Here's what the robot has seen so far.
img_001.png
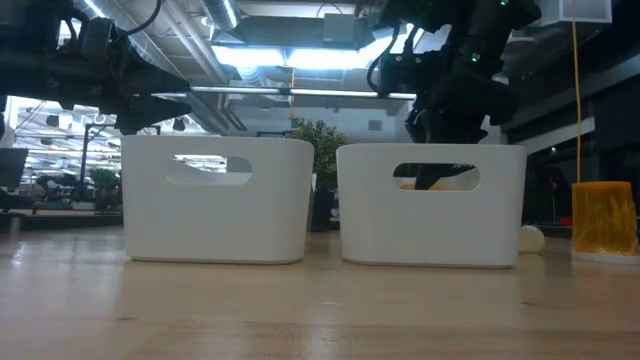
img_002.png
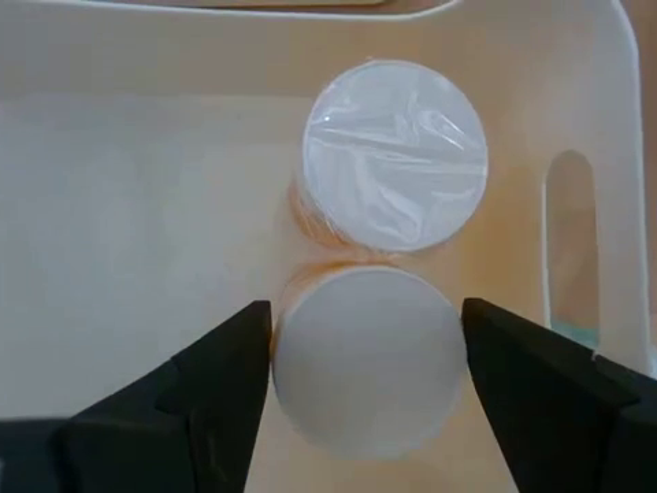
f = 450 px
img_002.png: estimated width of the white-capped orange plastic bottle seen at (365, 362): 1.6 inches.
